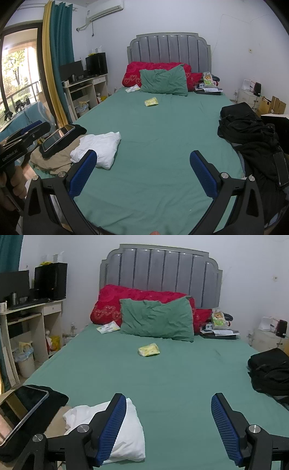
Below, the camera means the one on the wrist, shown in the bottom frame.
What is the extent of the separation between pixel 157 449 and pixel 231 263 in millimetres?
2192

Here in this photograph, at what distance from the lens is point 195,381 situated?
0.74 meters

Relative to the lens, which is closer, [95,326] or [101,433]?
[101,433]

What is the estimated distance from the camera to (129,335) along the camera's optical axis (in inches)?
53.71

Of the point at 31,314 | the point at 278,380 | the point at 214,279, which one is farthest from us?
the point at 214,279

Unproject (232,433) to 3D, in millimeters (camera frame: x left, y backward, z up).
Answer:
(-48, -78, -47)

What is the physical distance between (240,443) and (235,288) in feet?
7.49

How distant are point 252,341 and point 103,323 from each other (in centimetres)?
205.5

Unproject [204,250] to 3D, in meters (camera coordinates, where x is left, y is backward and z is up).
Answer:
(-0.675, -1.665, 1.241)

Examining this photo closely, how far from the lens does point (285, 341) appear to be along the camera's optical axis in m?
1.63

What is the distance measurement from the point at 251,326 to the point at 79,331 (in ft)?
7.83

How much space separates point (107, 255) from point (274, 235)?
2.41 m

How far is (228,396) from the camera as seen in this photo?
0.62m

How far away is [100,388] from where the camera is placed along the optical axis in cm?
66.4

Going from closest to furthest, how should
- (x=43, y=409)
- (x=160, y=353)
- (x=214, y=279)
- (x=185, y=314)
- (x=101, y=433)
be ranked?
(x=101, y=433) < (x=43, y=409) < (x=160, y=353) < (x=185, y=314) < (x=214, y=279)

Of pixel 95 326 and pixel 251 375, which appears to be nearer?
pixel 251 375

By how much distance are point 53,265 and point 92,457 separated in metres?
2.02

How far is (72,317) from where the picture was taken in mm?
1981

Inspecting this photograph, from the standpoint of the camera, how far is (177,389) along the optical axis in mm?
676

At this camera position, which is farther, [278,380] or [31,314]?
[31,314]

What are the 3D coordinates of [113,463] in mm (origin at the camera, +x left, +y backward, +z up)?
(91, -355, -279)

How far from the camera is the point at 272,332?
1.87 metres

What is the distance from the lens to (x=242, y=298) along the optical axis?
189.6 centimetres
